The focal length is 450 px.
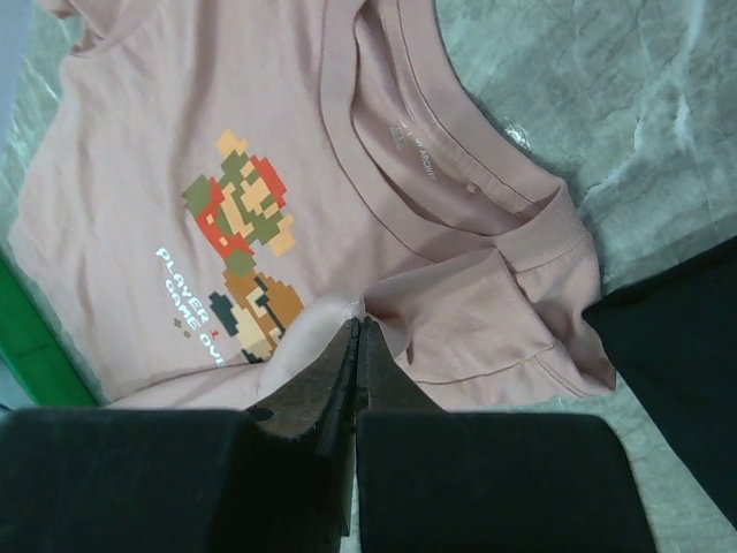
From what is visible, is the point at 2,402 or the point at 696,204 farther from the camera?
the point at 2,402

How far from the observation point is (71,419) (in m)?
0.03

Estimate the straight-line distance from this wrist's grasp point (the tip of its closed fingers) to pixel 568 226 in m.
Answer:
0.12

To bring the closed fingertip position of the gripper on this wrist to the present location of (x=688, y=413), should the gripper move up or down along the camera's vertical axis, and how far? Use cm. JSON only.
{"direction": "down", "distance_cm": 4.5}

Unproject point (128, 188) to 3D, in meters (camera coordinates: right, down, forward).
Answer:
(-0.221, -0.076, 0.397)

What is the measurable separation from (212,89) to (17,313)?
533mm

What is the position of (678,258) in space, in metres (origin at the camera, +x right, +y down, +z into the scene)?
(0.134, -0.007, 0.200)

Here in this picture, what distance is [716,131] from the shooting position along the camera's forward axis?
7.00 inches

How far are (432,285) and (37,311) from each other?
2.129 ft

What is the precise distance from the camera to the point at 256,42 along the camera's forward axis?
0.907 feet

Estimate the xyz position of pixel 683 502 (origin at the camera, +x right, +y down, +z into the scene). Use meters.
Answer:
(0.163, 0.122, 0.238)

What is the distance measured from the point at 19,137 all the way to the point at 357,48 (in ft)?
1.49

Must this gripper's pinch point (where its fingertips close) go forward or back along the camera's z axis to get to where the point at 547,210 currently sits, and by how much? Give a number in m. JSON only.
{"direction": "forward", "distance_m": 0.057}

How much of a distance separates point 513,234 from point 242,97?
19.9 cm

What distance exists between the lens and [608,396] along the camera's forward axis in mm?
239

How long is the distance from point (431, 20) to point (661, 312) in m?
0.17

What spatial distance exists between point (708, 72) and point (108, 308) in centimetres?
56.4

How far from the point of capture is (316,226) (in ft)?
0.99

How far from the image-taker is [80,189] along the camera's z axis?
0.43 m

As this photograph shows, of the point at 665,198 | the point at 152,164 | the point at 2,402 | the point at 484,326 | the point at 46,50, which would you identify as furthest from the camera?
the point at 2,402

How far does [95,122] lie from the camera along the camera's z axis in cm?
37.5

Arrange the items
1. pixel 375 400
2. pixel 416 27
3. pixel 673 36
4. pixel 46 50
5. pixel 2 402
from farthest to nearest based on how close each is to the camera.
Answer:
pixel 2 402, pixel 46 50, pixel 416 27, pixel 673 36, pixel 375 400

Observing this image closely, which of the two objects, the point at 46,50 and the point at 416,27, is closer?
the point at 416,27

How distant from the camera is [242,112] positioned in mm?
303

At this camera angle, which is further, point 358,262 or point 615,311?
point 358,262

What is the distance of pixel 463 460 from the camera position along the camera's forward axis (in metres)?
0.03

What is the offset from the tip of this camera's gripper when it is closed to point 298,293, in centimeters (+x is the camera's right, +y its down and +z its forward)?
(-5.3, -0.4, 18.3)
